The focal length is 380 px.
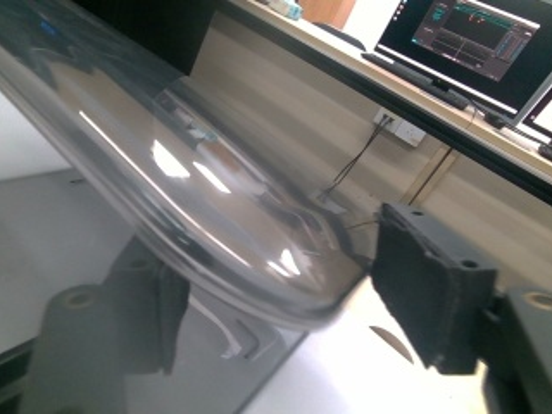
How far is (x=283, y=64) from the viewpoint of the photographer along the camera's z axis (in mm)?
1443

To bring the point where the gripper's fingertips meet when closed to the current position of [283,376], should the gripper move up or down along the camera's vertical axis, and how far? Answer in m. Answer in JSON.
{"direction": "down", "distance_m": 0.097}

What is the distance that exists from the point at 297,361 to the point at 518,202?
1218 mm

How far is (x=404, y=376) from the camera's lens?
0.890ft

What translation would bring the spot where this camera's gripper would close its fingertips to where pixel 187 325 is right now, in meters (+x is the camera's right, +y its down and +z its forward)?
(-0.056, 0.066, 0.113)

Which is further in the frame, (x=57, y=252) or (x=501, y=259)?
(x=501, y=259)

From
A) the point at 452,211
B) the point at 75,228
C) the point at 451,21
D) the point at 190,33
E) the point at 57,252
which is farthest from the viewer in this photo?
the point at 451,21

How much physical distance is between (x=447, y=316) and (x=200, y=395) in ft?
0.530

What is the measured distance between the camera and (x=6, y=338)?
172mm

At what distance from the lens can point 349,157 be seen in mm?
1410

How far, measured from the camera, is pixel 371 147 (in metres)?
1.355

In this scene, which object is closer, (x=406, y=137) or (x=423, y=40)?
(x=406, y=137)

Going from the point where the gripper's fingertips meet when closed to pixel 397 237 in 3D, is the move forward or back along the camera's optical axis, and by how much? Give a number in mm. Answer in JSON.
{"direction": "back", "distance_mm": 25}

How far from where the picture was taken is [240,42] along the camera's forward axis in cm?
149.9

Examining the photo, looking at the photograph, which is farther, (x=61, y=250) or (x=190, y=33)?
(x=190, y=33)

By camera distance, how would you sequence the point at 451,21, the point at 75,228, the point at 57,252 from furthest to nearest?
1. the point at 451,21
2. the point at 75,228
3. the point at 57,252

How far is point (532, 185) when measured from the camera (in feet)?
2.824

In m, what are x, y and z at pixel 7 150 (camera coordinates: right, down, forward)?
(-0.211, -0.044, 0.279)

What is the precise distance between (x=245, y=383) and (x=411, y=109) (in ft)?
2.814

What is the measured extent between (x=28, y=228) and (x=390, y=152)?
1252 mm

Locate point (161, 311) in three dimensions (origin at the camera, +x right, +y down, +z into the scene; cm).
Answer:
(-2.1, 1.9, 6.8)

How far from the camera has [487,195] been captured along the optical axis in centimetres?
124.4

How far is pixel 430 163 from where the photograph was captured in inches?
50.80

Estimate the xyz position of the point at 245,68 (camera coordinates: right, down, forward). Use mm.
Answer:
(-126, -568, 1525)

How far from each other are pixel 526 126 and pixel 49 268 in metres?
1.608

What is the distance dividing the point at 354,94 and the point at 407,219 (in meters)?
1.336

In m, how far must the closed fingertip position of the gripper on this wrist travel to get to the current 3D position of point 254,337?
0.150
